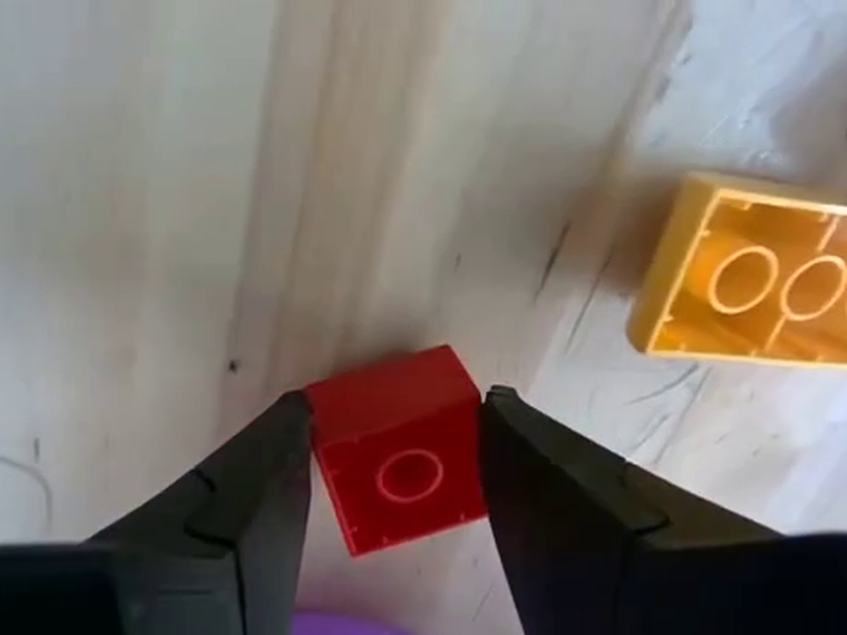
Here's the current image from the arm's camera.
Is the yellow brick @ (786, 269) within 50 mm of the gripper's line of approach? Answer yes or no. no
how far left right up down to get on the red brick @ (399, 450)
I need it in millimeters. Reply in plain English. 1 mm left and 2 mm down, roughly.
How far does the arm still need to advance before the fingertips are even with the yellow brick @ (786, 269)? I need it in millimeters. Reply in plain English. About 9 mm along the axis.
